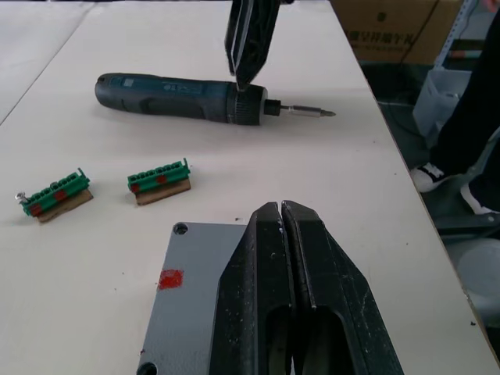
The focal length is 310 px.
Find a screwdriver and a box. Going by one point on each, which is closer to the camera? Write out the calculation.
Screwdriver: pixel (212, 101), depth ≈ 28.4 cm
Box: pixel (376, 33), depth ≈ 114.1 cm
Compare the depths: 28.4 < 114.1
Answer: screwdriver
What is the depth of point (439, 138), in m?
1.06
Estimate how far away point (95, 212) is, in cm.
24.1
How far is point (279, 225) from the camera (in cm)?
7.7
